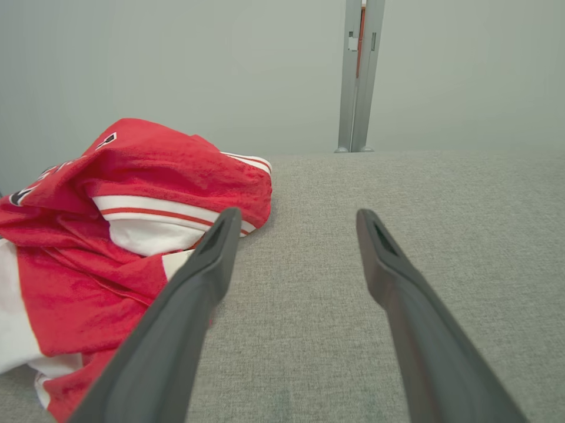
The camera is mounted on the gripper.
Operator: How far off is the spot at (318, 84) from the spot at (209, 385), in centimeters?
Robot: 63.5 cm
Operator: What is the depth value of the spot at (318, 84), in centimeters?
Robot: 64.9 cm
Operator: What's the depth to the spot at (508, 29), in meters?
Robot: 0.567 m
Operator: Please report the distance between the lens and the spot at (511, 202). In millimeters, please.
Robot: 294 mm
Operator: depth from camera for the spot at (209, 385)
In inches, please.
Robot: 6.9 in
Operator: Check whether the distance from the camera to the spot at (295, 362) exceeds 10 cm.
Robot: yep
